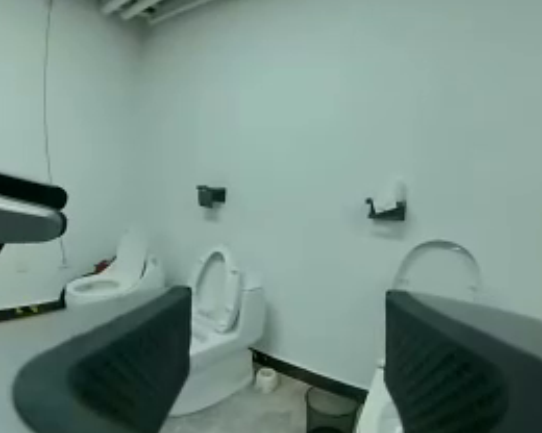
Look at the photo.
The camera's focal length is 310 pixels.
Measured from the camera, the farther of the point at (299, 7) and the point at (524, 250) is the point at (299, 7).
Along the camera's viewing axis, the point at (488, 123) is 3.9 feet out.
The distance between the lens and the point at (328, 100) is 5.2 feet.
The point at (142, 125) and the point at (524, 250) are 9.2 feet apart.
In the depth comparison of the point at (142, 125) and the point at (515, 28), the closer one is the point at (515, 28).
The distance separating the point at (515, 28) and the point at (242, 69) is roughly 5.2 feet.
From the lens, the point at (242, 69) is about 6.3 feet away.
